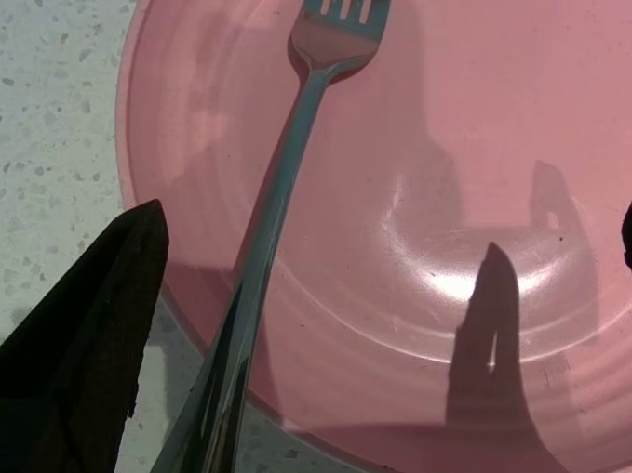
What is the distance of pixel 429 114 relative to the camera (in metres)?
0.181

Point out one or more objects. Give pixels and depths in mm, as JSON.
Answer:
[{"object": "fork", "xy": [301, 119], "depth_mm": 178}, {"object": "plate", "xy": [579, 138], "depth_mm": 178}]

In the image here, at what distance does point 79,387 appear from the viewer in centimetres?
7.7

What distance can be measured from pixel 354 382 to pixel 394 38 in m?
0.103

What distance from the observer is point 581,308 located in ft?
0.551

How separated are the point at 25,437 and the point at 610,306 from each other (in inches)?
6.00

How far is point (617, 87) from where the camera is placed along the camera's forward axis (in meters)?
0.180

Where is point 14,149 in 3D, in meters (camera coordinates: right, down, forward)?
(-0.092, -0.027, 0.188)

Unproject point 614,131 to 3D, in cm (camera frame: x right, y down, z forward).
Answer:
(8.9, -3.1, 17.8)

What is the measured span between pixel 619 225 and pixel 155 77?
5.44 inches

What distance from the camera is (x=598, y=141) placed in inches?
6.99

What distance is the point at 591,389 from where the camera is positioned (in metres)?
0.160

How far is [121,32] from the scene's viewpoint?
0.645 ft

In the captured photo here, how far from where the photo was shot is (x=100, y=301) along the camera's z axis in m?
0.087

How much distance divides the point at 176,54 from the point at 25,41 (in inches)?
2.27
